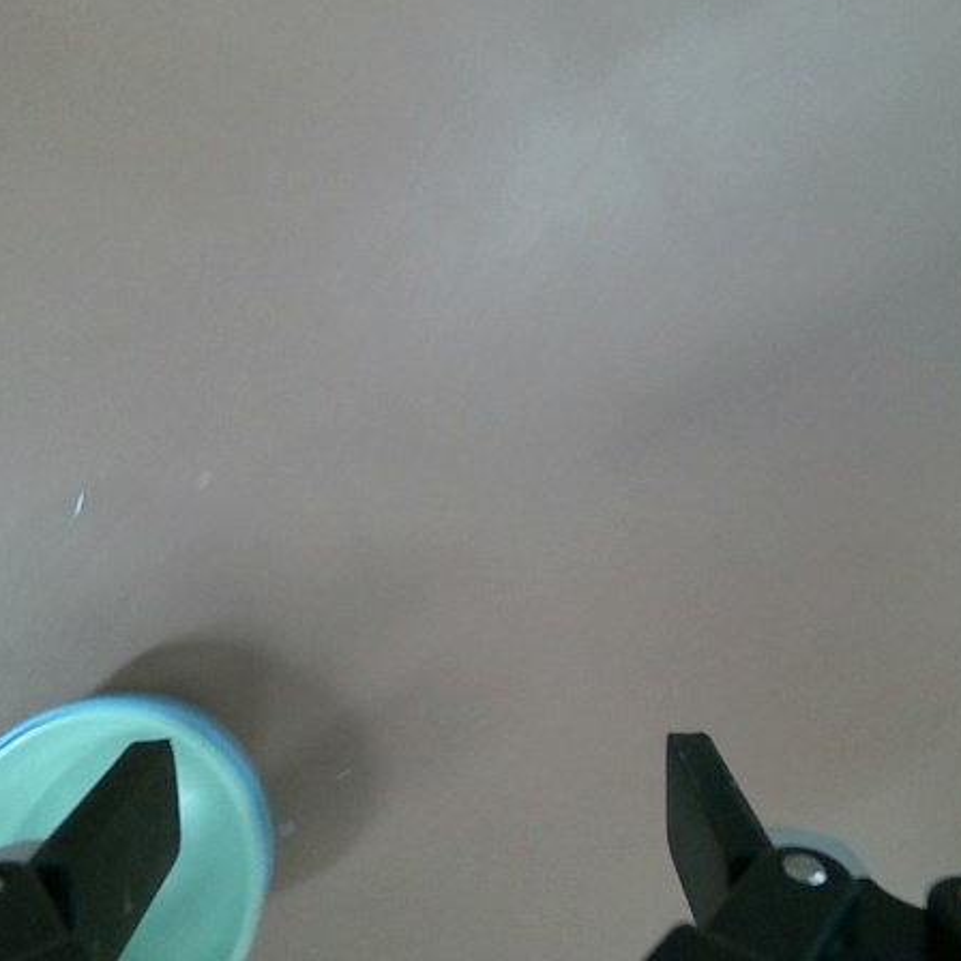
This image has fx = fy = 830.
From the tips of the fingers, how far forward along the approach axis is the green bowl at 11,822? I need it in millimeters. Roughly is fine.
163mm
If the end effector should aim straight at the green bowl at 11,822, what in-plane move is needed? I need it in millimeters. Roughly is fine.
left by 179mm, then down by 112mm
